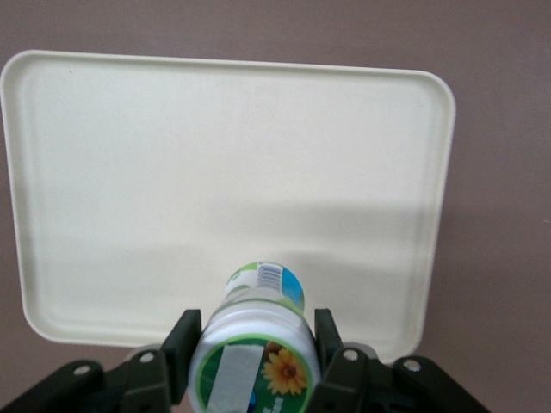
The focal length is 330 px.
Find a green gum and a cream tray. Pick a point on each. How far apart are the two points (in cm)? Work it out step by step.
Green gum: at (256, 344), depth: about 12.6 cm
Cream tray: at (223, 164), depth: about 29.9 cm
Difference in the image plane: about 9.9 cm
Depth difference = 29.9 - 12.6 = 17.3 cm
Total distance = sqrt(difference in the image plane^2 + depth difference^2) = sqrt(9.9^2 + 17.3^2) = 19.9 cm
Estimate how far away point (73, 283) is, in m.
0.323
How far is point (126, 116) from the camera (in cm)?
29.2
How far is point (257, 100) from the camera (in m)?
0.287
